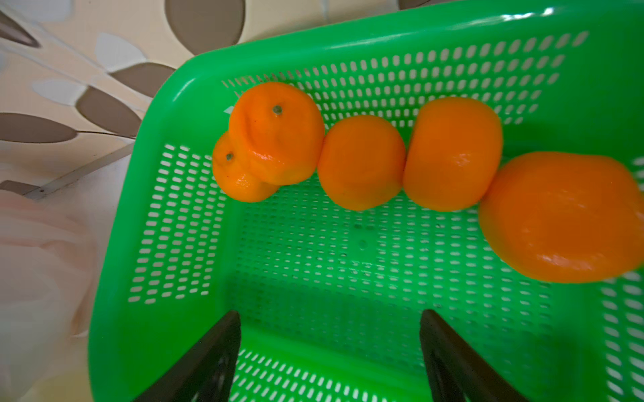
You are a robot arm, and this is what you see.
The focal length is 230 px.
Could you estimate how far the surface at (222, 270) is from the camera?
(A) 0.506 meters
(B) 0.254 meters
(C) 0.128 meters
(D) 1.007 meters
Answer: B
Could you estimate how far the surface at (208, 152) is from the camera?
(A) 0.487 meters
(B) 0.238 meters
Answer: B
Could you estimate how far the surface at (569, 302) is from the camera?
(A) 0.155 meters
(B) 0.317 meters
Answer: A
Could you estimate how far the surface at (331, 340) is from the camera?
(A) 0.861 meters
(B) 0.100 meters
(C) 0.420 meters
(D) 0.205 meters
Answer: D
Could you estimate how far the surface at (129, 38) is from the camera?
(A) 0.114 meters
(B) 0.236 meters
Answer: B
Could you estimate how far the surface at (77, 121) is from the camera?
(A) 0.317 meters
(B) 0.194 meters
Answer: A
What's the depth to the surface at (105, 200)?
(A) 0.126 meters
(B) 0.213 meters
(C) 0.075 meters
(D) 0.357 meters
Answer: D
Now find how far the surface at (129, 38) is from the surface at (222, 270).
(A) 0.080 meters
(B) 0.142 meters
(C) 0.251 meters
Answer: C
